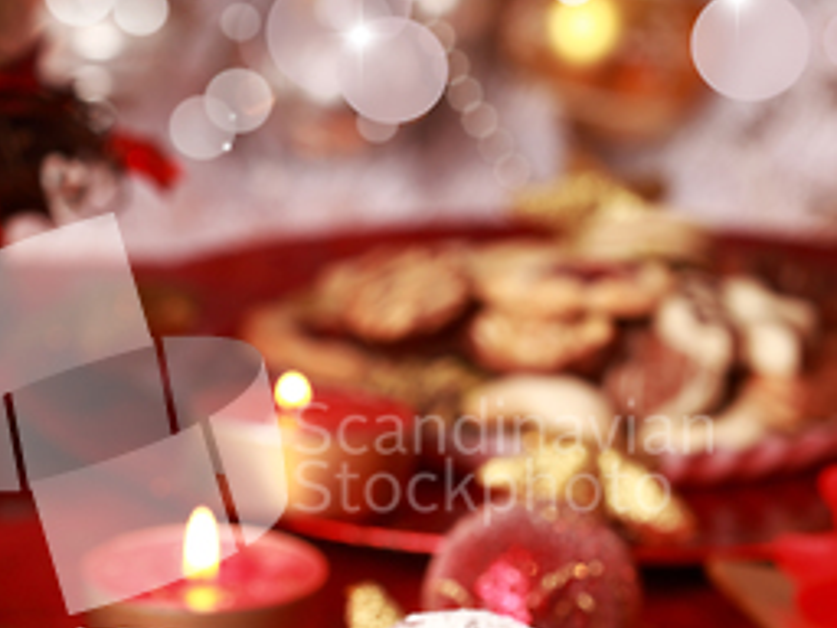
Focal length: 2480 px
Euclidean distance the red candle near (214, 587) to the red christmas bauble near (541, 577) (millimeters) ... 95
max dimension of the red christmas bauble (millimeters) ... 58
